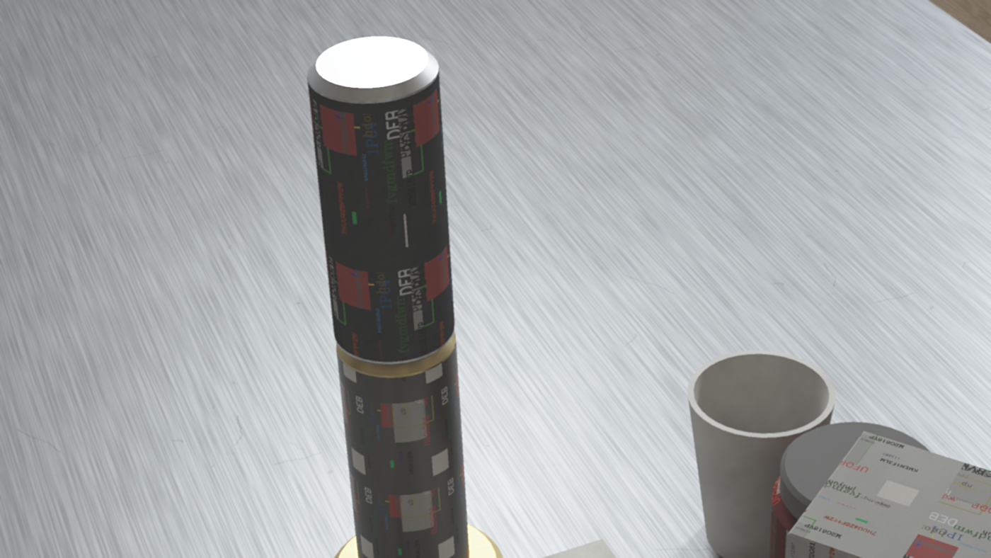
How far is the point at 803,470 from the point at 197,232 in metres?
0.526

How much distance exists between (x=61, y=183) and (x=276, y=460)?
0.358 metres

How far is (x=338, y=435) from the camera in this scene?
1075 millimetres

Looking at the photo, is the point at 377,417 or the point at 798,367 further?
the point at 798,367

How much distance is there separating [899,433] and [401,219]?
26.2cm

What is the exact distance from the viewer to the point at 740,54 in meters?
1.445

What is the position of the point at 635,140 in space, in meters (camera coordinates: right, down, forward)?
(0.096, -0.095, 1.342)

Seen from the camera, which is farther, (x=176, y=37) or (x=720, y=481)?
(x=176, y=37)

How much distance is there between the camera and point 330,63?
30.78 inches

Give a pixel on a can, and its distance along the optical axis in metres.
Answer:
(405, 456), 0.860 metres

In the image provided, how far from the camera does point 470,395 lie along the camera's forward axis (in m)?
1.101

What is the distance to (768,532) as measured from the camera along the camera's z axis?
955 mm

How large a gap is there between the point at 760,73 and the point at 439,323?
649 mm

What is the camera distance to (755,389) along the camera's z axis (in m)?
0.978

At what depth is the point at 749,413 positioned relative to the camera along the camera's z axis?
98.5cm

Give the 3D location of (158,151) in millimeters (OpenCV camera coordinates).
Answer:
(-235, -89, 1356)

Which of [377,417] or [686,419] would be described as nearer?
[377,417]

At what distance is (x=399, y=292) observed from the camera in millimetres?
811
